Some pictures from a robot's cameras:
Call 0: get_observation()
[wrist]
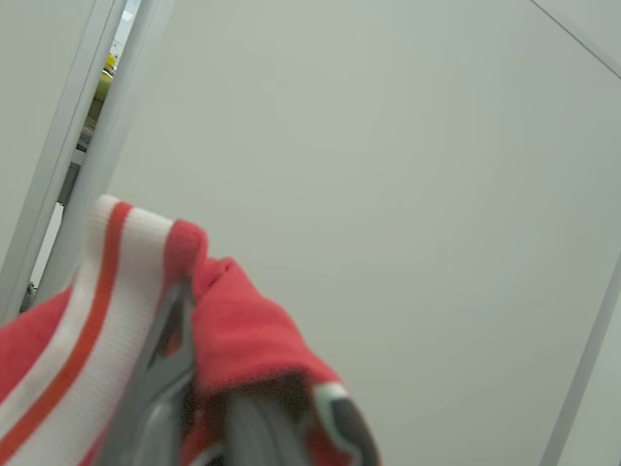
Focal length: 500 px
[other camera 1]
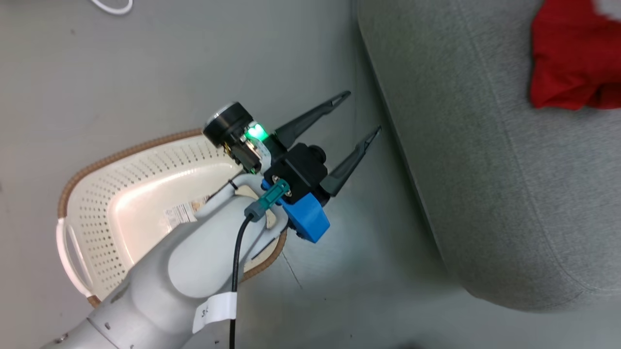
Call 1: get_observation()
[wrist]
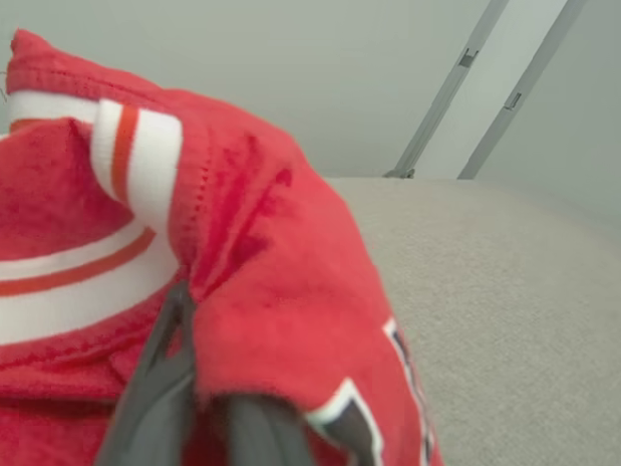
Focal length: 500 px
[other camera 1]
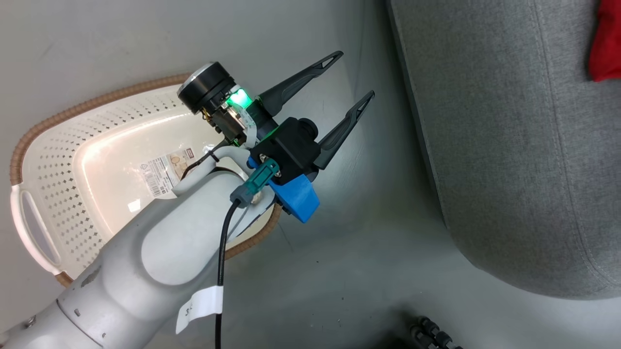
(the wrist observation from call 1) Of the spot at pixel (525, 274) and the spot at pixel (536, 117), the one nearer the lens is the spot at pixel (525, 274).
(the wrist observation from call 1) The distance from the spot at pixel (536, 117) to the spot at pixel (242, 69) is 24.0 inches.
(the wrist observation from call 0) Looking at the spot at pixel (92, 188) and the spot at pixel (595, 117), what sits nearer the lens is the spot at pixel (92, 188).
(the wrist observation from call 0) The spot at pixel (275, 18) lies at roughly 24.6 inches from the camera.
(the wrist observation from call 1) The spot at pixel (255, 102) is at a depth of 31.3 inches.
